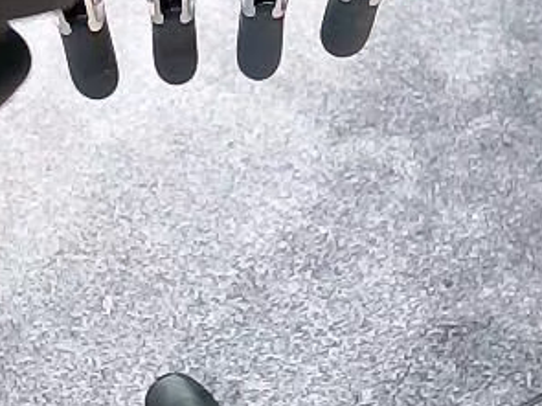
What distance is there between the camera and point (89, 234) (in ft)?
2.106

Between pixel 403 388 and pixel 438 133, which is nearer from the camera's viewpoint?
pixel 403 388

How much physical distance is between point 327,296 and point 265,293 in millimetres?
68

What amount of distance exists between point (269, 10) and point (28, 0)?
0.365 ft

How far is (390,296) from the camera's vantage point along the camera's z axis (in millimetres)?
658

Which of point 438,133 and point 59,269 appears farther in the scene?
point 438,133

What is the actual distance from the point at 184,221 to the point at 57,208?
14.8 centimetres

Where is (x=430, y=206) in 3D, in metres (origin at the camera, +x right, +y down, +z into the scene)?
(0.183, 0.005, 0.708)

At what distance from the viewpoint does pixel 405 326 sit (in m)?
0.647

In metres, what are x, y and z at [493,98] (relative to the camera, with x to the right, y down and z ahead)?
(0.280, -0.134, 0.786)

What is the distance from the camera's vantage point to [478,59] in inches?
31.86

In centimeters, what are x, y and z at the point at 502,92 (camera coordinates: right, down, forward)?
(29.3, -14.1, 79.1)

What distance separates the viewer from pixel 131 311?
0.613m

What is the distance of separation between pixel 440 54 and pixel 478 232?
25.4 cm

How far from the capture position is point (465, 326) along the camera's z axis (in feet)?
2.156

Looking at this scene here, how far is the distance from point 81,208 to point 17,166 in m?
0.098

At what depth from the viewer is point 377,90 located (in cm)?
76.8

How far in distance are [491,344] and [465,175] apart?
199mm

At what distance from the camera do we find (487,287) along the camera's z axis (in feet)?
2.224

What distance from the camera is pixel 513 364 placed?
2.129 ft
